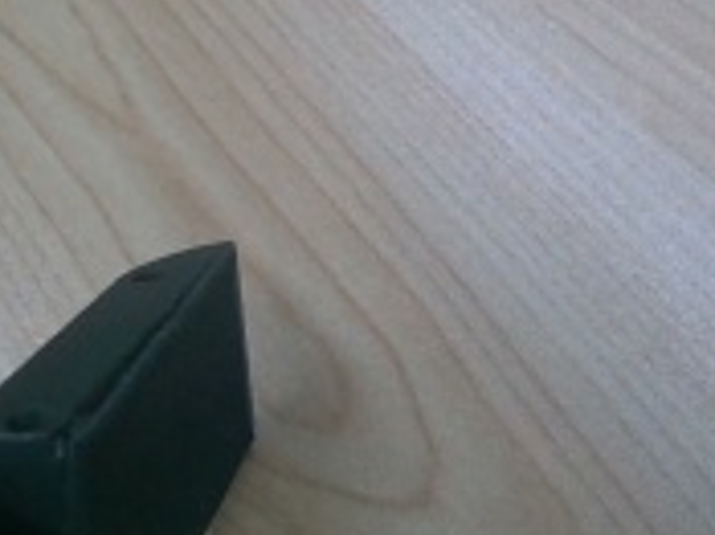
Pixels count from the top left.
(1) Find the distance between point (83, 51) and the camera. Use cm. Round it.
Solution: Roughly 14 centimeters
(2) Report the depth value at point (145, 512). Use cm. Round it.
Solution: Roughly 7 centimeters
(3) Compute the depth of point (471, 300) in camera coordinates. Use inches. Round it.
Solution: Roughly 4 inches
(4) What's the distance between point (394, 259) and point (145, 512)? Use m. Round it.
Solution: Roughly 0.05 meters
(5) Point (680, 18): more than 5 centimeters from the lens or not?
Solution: Yes
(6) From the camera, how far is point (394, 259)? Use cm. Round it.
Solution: Roughly 11 centimeters
